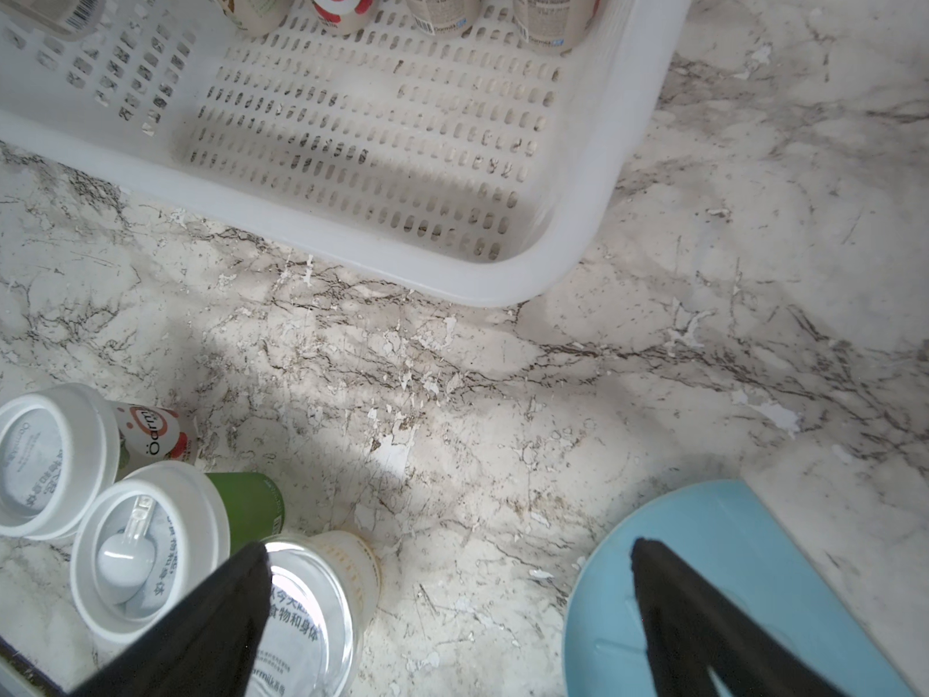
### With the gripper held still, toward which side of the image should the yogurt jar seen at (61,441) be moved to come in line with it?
right

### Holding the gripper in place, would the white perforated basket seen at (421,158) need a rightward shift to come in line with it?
yes

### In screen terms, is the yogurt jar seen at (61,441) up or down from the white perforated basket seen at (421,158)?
down

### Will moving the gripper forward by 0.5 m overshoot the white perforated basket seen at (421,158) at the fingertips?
yes

